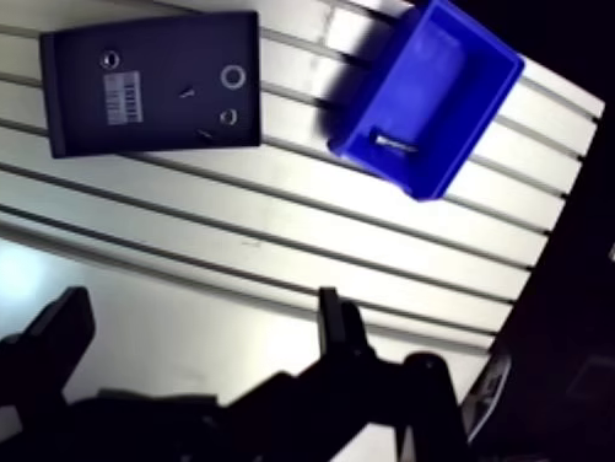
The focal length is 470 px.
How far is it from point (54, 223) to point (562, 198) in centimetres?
59.0

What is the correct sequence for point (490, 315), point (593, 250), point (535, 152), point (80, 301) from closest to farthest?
point (80, 301) → point (535, 152) → point (490, 315) → point (593, 250)

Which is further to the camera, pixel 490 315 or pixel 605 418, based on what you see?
pixel 605 418

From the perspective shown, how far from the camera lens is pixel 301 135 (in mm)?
453

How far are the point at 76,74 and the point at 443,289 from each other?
1.523 ft

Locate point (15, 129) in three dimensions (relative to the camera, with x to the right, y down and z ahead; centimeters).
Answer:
(-31.1, -11.1, 42.5)

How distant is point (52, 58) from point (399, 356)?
1.661 feet

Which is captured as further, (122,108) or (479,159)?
(479,159)

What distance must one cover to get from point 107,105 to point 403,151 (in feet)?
0.97

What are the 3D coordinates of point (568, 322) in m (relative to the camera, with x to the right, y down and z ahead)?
(1.132, 0.385, 1.778)

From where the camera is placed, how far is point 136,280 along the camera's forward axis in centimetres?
49.4

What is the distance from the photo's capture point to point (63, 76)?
40.1cm

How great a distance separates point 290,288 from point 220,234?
0.10 meters

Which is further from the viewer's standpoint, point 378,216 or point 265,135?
point 378,216

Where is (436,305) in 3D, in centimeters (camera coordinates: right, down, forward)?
(15.4, 8.8, 54.2)

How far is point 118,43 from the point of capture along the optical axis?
39.6 centimetres

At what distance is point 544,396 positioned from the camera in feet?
6.38

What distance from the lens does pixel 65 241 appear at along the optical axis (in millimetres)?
480

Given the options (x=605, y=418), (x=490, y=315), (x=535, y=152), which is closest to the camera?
(x=535, y=152)

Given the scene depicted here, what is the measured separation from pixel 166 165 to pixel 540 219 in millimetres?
423

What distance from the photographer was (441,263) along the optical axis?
521mm

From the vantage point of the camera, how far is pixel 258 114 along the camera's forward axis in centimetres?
42.3

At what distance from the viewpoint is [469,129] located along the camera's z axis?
0.40m
